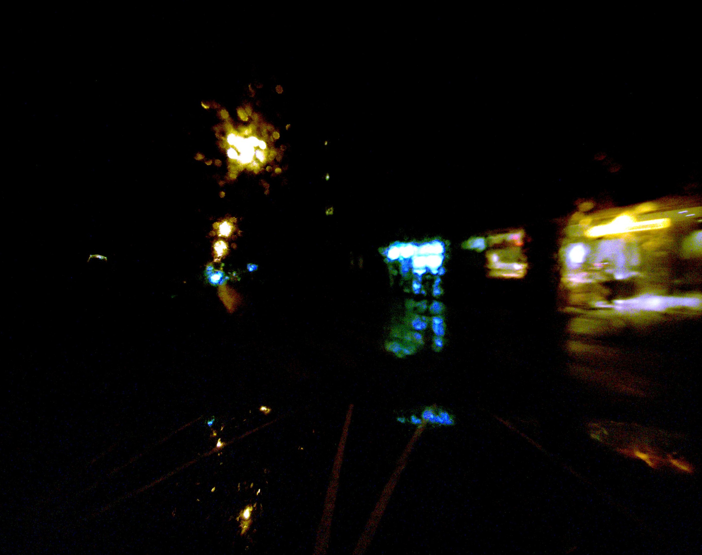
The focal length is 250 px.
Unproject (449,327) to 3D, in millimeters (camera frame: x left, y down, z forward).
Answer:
(-2907, 1412, 7390)

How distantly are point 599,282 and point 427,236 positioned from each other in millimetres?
7111

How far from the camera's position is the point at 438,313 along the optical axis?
987 cm

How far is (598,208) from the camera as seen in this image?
7.35m

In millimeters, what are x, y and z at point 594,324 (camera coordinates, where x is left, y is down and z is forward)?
(-6849, 1259, 6971)

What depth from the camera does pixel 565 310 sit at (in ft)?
27.7

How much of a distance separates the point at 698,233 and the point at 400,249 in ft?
33.2

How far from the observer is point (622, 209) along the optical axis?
6.07 metres

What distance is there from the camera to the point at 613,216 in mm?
6429

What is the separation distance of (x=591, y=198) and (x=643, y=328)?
12.7 feet

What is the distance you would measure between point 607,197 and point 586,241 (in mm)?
1447

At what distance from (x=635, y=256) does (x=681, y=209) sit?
42.2ft

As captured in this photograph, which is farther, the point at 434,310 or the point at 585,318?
the point at 434,310

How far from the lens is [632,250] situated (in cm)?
1475

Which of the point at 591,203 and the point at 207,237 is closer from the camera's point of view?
the point at 591,203

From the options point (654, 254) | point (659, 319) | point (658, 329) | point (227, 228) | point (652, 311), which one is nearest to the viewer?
point (658, 329)

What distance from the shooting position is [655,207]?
571cm

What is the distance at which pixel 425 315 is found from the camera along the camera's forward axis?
938 centimetres

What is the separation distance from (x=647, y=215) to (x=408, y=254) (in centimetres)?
872

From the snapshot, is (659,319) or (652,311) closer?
(659,319)

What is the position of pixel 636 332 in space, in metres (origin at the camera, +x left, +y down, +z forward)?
(-6.92, 1.28, 6.00)

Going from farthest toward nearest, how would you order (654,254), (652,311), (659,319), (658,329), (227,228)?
1. (227,228)
2. (654,254)
3. (652,311)
4. (659,319)
5. (658,329)

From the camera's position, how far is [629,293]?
10.3 metres
